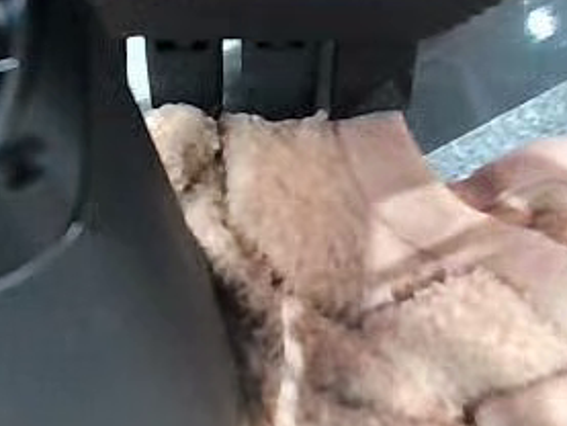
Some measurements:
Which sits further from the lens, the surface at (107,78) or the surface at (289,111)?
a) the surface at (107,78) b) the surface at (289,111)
b
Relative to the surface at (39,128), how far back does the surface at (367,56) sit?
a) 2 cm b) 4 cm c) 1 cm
b
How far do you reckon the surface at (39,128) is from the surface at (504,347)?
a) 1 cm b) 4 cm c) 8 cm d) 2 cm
c
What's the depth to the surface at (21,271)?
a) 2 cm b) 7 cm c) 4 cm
b
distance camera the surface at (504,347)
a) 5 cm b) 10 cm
b
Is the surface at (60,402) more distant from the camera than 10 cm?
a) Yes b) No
b
